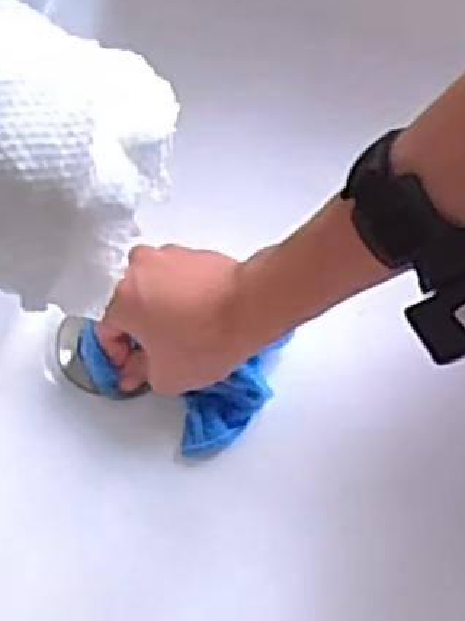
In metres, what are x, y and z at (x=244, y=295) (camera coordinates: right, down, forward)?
(0.006, -0.007, 0.479)

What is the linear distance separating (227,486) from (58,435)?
0.322ft

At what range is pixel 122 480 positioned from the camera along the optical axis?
0.544 metres

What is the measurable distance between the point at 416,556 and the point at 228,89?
0.274 meters

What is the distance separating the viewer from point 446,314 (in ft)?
1.448

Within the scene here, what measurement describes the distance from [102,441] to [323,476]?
0.409 feet

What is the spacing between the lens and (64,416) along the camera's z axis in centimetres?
55.5

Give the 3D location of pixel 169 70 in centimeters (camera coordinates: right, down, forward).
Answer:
(-3.6, -13.5, 54.7)

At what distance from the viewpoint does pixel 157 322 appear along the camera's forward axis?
0.500 metres

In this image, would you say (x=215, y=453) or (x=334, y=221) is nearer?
(x=334, y=221)

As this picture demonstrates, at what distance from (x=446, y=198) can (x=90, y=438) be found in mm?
251

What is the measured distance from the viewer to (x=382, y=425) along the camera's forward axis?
56.4 cm

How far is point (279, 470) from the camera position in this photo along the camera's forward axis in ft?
1.824

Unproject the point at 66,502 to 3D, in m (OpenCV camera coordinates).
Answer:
(-0.090, 0.103, 0.529)

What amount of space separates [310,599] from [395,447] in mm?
99

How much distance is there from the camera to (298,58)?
55.1cm

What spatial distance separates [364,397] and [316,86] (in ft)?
0.588

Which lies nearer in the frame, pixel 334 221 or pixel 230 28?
pixel 334 221

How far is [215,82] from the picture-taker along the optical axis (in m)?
0.557

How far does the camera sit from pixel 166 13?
1.732 feet
